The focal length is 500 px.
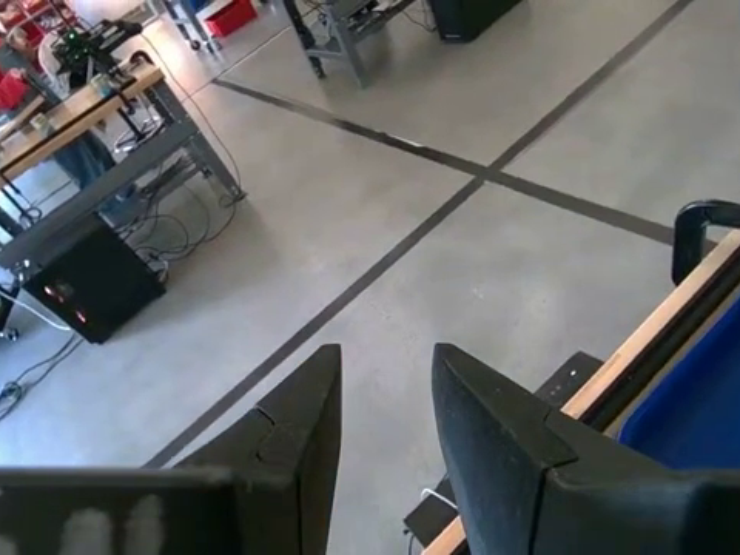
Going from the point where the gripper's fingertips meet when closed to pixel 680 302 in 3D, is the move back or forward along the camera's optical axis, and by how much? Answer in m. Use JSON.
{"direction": "forward", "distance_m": 0.436}

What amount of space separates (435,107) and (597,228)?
4.557 feet

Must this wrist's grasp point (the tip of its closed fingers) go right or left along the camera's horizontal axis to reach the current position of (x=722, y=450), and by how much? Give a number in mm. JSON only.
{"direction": "right", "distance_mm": 304}

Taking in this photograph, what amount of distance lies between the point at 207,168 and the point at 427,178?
1.353 metres

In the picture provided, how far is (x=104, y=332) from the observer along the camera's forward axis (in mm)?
2562

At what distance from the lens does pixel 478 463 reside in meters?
0.080

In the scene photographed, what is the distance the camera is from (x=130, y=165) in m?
2.586

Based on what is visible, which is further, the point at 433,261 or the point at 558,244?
the point at 433,261

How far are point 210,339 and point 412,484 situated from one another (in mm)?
1213

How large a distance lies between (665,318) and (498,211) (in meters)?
1.580

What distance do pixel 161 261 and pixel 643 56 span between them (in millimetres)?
2750

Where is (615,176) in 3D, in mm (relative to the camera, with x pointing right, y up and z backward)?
(940, 387, -1952)

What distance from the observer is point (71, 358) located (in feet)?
8.389

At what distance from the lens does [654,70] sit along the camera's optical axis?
7.608ft

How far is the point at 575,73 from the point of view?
255.2cm

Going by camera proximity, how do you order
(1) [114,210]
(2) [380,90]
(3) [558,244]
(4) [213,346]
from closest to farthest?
1. (3) [558,244]
2. (4) [213,346]
3. (1) [114,210]
4. (2) [380,90]

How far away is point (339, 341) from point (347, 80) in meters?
2.365

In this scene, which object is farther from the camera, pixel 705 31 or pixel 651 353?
pixel 705 31

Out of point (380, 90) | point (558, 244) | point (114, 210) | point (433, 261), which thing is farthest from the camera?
point (380, 90)

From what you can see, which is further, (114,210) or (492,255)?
(114,210)

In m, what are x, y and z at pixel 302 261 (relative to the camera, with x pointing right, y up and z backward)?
(-0.321, 0.077, -2.365)

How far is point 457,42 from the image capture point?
10.947 ft

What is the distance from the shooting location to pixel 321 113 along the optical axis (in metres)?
3.435

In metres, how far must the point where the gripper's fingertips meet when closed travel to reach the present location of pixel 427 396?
1.549

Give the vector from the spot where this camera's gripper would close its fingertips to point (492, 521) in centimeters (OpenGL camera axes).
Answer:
(1.3, -1.7, 3.4)

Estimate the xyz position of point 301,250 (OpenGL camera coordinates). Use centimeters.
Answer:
(-33.8, 13.1, -243.0)

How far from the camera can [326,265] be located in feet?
7.443
